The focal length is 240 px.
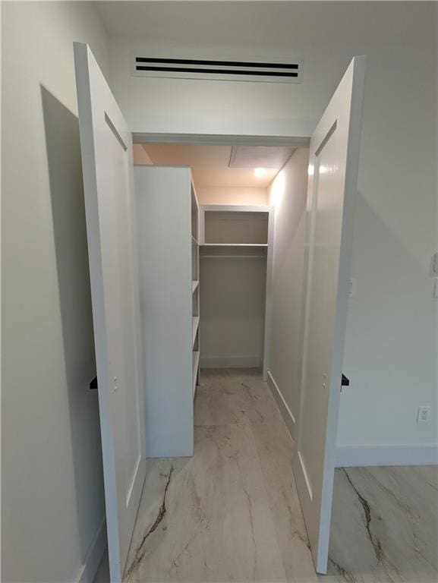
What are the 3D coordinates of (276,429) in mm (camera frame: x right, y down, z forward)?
(497, 1186, 2061)

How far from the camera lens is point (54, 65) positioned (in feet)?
2.78

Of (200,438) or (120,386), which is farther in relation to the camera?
(200,438)

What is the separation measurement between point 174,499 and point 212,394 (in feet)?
3.84

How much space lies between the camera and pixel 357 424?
168 centimetres

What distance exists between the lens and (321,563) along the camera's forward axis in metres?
1.09

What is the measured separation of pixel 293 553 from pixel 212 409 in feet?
4.06

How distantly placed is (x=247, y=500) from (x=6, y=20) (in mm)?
2273

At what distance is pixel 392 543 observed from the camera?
4.05 feet

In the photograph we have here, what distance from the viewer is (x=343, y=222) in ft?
2.95

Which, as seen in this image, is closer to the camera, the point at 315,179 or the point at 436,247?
the point at 315,179

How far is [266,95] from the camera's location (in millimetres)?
1370

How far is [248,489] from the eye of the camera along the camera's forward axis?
151cm

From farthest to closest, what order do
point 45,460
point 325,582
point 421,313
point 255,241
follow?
point 255,241 > point 421,313 > point 325,582 > point 45,460

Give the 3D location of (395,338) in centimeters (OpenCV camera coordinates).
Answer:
(119, 31, 161)

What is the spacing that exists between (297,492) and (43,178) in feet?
6.73

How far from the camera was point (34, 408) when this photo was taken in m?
0.74

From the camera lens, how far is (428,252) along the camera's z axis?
1.54 m

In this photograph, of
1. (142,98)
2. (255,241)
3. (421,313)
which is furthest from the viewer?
(255,241)

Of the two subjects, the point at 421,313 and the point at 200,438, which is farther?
the point at 200,438

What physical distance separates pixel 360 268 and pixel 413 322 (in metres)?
0.53

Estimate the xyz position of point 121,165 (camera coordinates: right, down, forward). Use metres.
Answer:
(-0.47, -0.61, 1.16)

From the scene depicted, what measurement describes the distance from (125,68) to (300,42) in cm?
98
